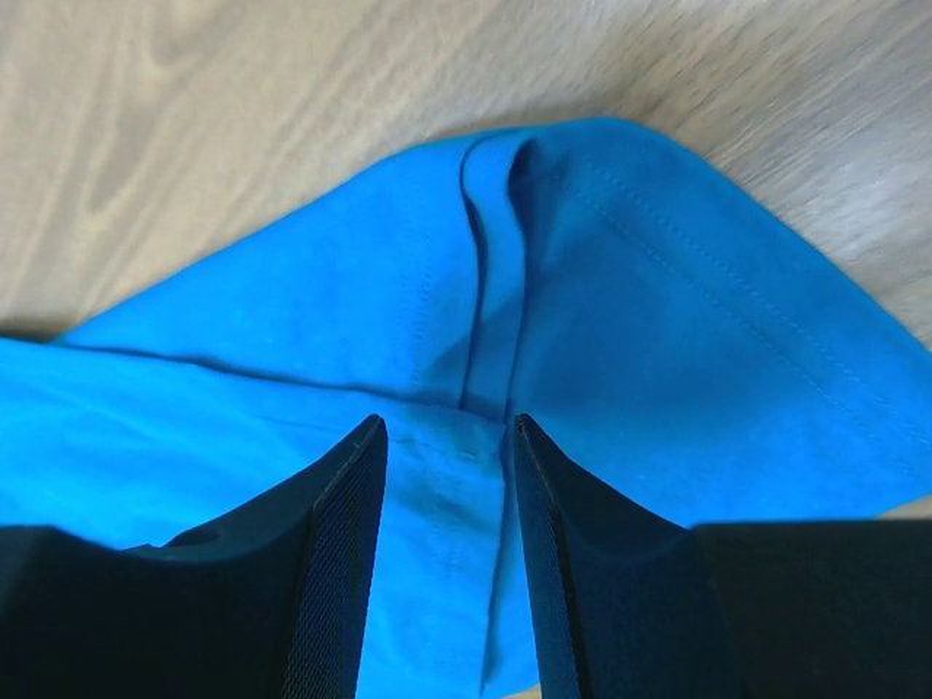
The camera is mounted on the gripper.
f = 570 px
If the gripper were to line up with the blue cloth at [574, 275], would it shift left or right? Right.
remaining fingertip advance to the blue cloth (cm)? Around 2.2 centimetres.
